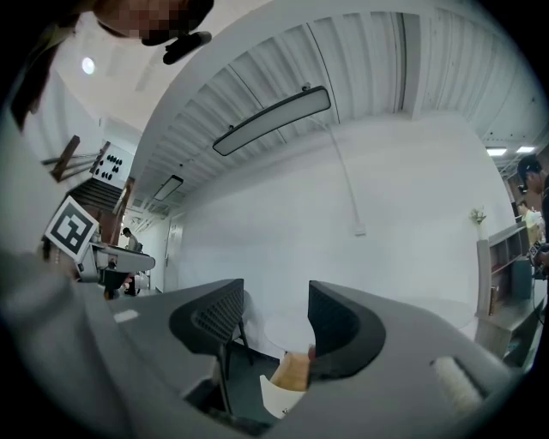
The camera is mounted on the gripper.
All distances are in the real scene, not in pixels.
[request] Distance from the spot at <251, 298> to the spot at <284, 297>? Roughly is fine. Write numbers in words.
[reply] thirty-nine centimetres
[request] Distance from the spot at <304, 264> to the spot at <254, 225>? Roughly is fine. Write numbers in words.
[reply] seventy-one centimetres
[request] Distance from the spot at <364, 141> to the spot at <176, 213>? Roughly is fine. Write numbers in words.
[reply] four hundred two centimetres
[request] Camera-to-spot at <176, 213> range? Roughly is fine. Write numbers in words.
[reply] two hundred eighty-nine centimetres
